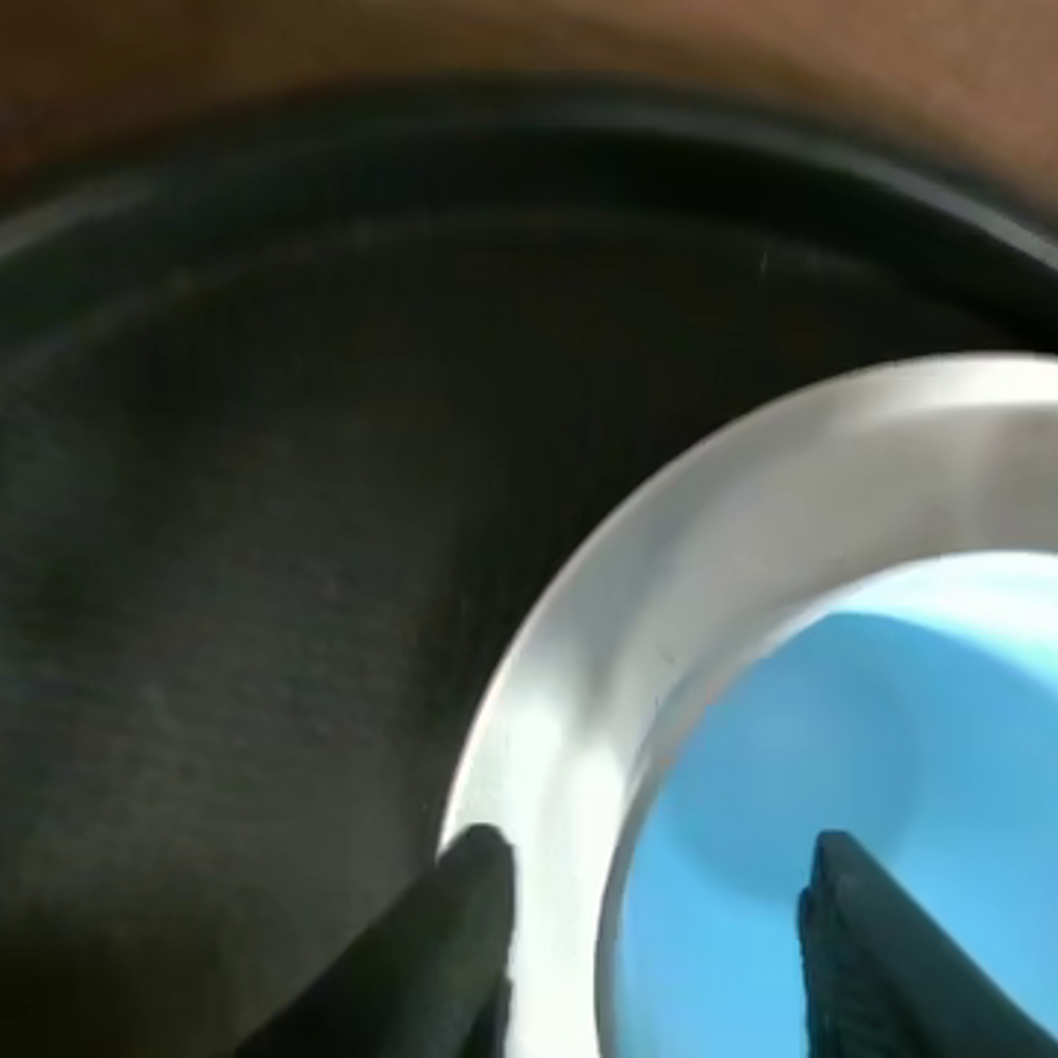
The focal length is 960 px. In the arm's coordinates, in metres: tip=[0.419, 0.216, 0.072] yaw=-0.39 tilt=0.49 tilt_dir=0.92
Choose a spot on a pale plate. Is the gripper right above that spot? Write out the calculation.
Pale plate: at (556, 662)
Spot straight below the gripper: (606, 770)
Offset right in the picture ≈ -0.008 m
Offset up in the picture ≈ 0.016 m
Picture right, in the arm's axes = (cos(yaw), sin(yaw)) = (cos(-0.39), sin(-0.39)) = (0.925, -0.380)
Picture up, in the arm's axes = (-sin(yaw), cos(yaw)) = (0.380, 0.925)
Move = offset right × picture right + offset up × picture up = -0.008 × (0.925, -0.380) + 0.016 × (0.380, 0.925) = (-0.001, 0.018) m
New position = tip + move = (0.419, 0.216) + (-0.001, 0.018) = (0.418, 0.234) m
Length of the move = √((-0.001)² + 0.018²) = 0.018 m
Lined up (within 0.02 m)? 0.018 < 0.02, so yes
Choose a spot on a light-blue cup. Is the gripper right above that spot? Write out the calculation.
Light-blue cup: at (1009, 794)
Spot straight below the gripper: (606, 770)
Offset right in the picture ≈ 0.072 m
Offset up in the picture ≈ -0.009 m
Picture right, in the arm's axes = (cos(yaw), sin(yaw)) = (cos(-0.39), sin(-0.39)) = (0.925, -0.380)
Picture up, in the arm's axes = (-sin(yaw), cos(yaw)) = (0.380, 0.925)
Move = offset right × picture right + offset up × picture up = 0.072 × (0.925, -0.380) + (-0.009) × (0.380, 0.925) = (0.063, -0.036) m
New position = tip + move = (0.419, 0.216) + (0.063, -0.036) = (0.482, 0.180) m
Length of the move = √(0.063² + (-0.036)²) = 0.073 m
Lined up (within 0.02 m)? 0.073 ≥ 0.02, so no
